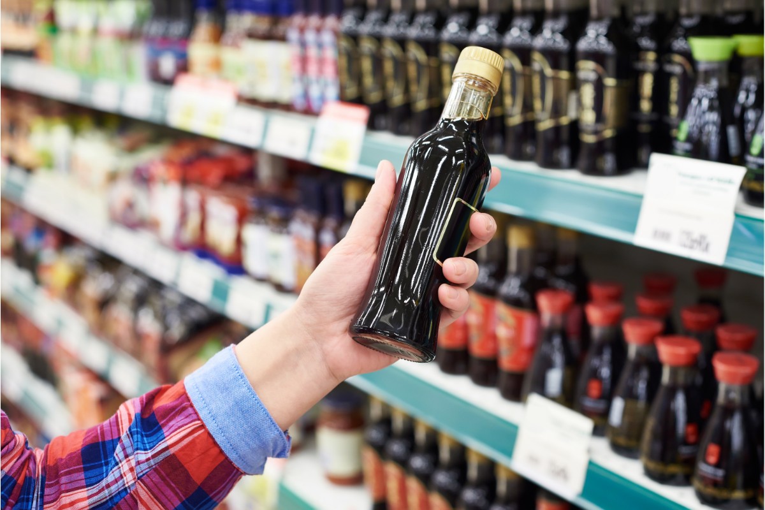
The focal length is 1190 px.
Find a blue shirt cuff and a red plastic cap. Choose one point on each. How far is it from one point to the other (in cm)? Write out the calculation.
Blue shirt cuff: pixel (236, 413), depth ≈ 91.1 cm
Red plastic cap: pixel (735, 368), depth ≈ 94.5 cm
Offset in the image plane ≈ 39.3 cm
Depth offset = 94.5 - 91.1 = 3.4 cm
Straight-line distance = √(offset in the image plane² + depth offset²) = √(39.3² + 3.4²) = 39.4 cm
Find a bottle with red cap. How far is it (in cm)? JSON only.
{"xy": [674, 415], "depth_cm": 99.6}
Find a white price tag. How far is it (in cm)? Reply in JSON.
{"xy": [688, 207], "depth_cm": 90.8}
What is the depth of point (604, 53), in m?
1.018
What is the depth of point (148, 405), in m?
0.932
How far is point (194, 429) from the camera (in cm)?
90.5
